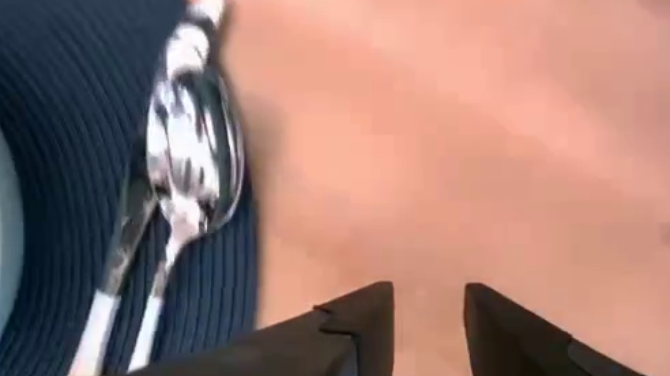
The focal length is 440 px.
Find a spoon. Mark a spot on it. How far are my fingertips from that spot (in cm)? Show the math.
Where the fingertips would meet: pixel (434, 303), depth ≈ 10.9 cm
Spoon: pixel (192, 112), depth ≈ 17.5 cm
Ahead = object depth − fingertip depth = 17.5 − 10.9 = 6.6 cm
Right of the fingertips ≈ -9.0 cm
Down from the fingertips ≈ -6.4 cm
Distance = √(ahead² + right² + down²) = √(6.6² + (-9.0)² + (-6.4)²) = 12.9 cm
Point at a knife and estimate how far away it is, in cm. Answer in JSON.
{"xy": [119, 248], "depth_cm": 18.8}
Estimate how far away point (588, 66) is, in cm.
17.2
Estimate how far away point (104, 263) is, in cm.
19.2
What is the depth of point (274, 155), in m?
0.185
